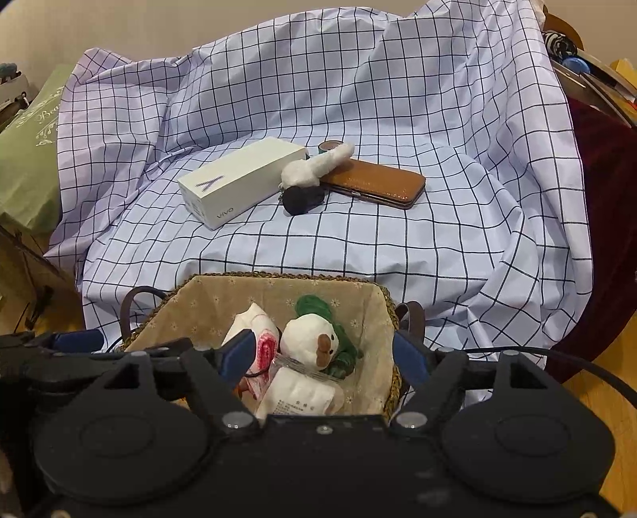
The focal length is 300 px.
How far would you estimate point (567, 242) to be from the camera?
24.8cm

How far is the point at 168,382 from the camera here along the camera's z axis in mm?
73

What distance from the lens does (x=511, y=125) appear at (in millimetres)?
315

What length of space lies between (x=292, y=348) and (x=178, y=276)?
0.178 m

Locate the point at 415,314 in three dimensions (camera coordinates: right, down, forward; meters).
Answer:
(0.067, 0.038, 0.218)

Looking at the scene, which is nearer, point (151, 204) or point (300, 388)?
point (300, 388)

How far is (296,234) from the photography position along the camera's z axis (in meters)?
0.342

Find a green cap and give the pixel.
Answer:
[312, 305]

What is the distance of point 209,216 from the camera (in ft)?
1.200

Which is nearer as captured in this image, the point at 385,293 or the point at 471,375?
the point at 471,375

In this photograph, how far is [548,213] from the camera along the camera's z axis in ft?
0.938

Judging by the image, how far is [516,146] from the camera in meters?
0.310

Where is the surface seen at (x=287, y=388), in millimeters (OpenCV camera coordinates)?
(-32, 100, 224)

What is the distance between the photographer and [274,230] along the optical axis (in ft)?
1.145

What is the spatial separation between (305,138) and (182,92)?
1.052ft

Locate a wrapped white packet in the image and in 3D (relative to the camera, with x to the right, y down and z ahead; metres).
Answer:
(303, 392), at (-0.019, 0.102, 0.221)

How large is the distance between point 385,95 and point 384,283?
40.0 cm

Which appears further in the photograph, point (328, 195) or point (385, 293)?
point (328, 195)

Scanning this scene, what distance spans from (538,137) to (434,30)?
0.998 feet
